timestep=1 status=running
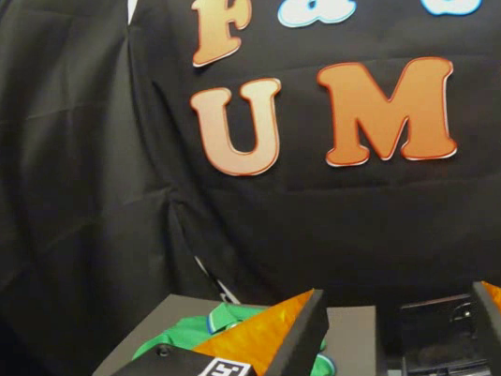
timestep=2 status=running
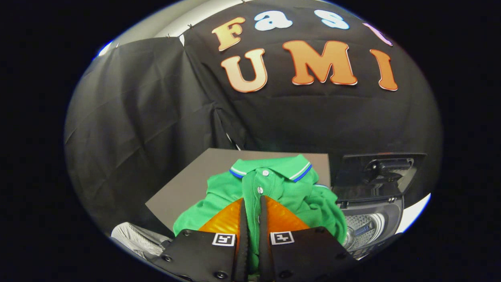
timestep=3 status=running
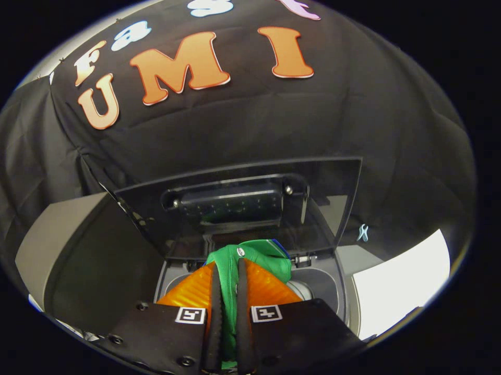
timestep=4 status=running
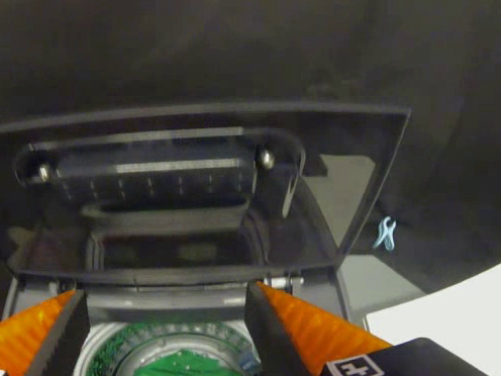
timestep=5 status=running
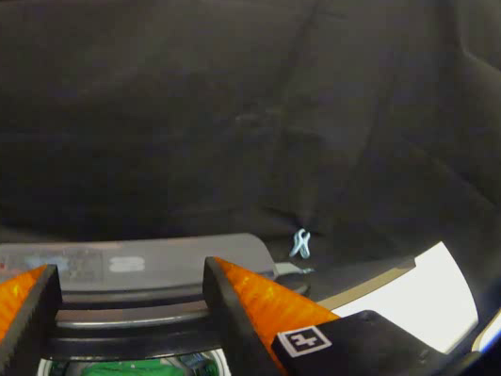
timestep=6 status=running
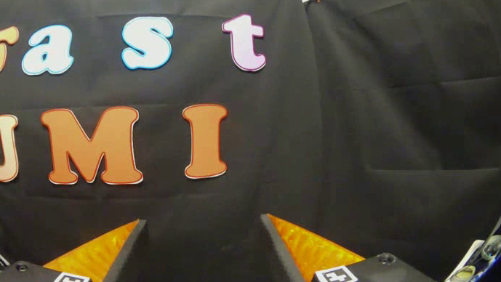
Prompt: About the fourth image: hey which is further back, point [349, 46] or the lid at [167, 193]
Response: point [349, 46]

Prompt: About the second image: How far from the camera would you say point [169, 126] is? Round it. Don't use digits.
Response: twenty-nine inches

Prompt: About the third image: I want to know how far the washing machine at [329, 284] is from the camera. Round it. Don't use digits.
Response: ten inches

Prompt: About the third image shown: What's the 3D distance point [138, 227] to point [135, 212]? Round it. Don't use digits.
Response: two inches

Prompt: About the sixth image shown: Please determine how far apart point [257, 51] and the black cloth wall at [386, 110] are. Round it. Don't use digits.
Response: twenty-five inches

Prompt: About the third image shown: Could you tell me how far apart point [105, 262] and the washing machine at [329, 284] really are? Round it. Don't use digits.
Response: seventeen inches

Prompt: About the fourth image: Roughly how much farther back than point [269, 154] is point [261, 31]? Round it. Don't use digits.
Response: sixteen inches

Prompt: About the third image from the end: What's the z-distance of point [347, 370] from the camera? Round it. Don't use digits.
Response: three inches

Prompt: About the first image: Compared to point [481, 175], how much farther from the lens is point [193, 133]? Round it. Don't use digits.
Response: fourteen inches

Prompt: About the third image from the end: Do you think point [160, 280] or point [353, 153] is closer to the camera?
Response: point [353, 153]

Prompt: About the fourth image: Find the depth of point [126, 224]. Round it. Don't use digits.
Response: ten inches

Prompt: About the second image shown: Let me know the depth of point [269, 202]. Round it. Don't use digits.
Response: five inches

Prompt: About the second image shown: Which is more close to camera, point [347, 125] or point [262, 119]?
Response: point [347, 125]

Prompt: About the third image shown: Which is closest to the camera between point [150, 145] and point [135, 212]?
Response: point [135, 212]

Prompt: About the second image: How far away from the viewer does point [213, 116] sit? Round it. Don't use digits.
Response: thirty-nine inches

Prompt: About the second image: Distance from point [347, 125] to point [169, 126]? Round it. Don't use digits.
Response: forty-five inches

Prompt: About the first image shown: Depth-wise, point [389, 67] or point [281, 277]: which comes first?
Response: point [389, 67]

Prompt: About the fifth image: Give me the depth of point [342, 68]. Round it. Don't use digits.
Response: thirty-one inches

